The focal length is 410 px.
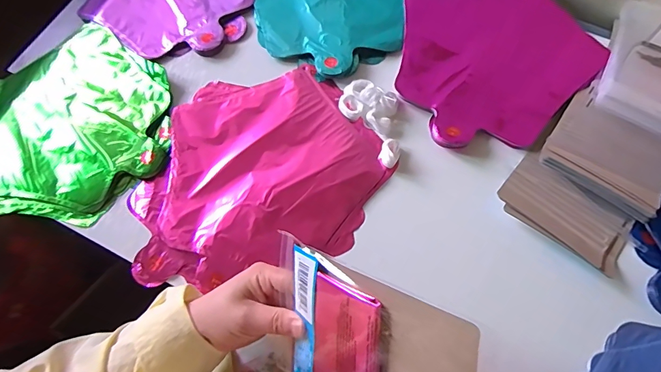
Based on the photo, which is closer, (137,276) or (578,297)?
(578,297)

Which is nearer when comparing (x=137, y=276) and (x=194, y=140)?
(x=137, y=276)

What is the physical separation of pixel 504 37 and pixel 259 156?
1.065ft

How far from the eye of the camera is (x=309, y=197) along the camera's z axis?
433 mm

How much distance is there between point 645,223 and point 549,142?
0.122 m

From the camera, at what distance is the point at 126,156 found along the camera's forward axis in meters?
0.460

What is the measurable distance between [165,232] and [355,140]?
0.224 m

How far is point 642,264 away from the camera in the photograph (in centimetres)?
40.2

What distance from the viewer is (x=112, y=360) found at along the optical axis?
35.0cm

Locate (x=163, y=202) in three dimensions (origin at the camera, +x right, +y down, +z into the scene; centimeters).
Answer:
(-18.0, 1.8, 44.2)

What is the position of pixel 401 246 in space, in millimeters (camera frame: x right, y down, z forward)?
(73, 63, 422)

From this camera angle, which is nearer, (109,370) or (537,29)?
(109,370)

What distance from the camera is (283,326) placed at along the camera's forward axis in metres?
0.319

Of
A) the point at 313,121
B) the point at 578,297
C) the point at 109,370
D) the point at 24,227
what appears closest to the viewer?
the point at 109,370

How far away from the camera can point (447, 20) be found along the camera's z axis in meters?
0.512

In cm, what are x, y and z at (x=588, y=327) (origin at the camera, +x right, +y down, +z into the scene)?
(23.8, 13.1, 37.9)

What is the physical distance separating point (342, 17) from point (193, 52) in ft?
0.633

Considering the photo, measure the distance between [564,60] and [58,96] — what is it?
616 mm

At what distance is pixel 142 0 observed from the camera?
54.8 centimetres

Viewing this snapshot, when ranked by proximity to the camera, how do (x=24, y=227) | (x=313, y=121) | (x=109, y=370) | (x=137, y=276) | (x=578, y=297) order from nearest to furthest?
1. (x=109, y=370)
2. (x=578, y=297)
3. (x=137, y=276)
4. (x=313, y=121)
5. (x=24, y=227)

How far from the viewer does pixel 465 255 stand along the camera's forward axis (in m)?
0.413

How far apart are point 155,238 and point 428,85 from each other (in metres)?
0.348

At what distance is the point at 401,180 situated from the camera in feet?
1.445
